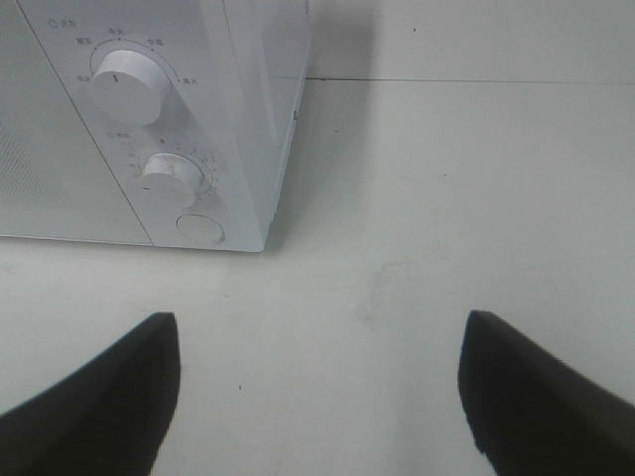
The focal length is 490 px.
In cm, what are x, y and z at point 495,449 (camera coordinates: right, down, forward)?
(3.6, 4.7, 10.2)

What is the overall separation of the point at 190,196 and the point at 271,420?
15.8 cm

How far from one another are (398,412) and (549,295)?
0.150 meters

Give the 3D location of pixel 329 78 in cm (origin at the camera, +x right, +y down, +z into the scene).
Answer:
(1.4, -16.0, 56.5)

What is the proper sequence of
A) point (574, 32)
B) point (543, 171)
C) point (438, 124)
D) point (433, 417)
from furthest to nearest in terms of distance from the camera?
point (574, 32) → point (438, 124) → point (543, 171) → point (433, 417)

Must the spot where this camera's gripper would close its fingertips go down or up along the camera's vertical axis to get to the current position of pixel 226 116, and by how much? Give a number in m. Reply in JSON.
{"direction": "up", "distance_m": 0.090}

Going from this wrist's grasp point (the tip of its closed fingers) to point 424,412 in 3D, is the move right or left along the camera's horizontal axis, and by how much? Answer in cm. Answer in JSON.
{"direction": "right", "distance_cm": 7.0}

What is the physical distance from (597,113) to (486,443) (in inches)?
19.48

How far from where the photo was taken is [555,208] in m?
0.432

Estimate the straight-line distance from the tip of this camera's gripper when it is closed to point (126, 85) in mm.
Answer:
193

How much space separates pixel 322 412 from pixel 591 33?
0.539 metres

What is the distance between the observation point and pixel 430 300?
38.2 cm

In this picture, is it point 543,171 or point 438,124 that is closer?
point 543,171

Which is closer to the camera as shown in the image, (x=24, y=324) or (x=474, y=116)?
(x=24, y=324)

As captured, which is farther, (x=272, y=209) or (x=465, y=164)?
(x=465, y=164)

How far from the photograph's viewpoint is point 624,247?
1.327 feet

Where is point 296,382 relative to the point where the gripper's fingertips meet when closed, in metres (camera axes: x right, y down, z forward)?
(-0.015, 0.083, 0.226)

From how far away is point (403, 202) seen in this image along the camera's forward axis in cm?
44.4

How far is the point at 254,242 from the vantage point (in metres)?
0.386

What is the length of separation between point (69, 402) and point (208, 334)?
12.02 inches

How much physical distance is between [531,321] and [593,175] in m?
0.173

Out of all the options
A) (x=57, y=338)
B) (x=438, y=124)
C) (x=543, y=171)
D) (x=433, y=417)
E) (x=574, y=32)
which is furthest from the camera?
(x=574, y=32)

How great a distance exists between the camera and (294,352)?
361 mm

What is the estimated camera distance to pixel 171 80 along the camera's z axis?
10.59 inches

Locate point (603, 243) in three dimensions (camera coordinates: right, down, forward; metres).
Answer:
(0.233, 0.020, 0.407)

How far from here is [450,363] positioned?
0.349 metres

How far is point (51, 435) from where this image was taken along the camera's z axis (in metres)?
0.067
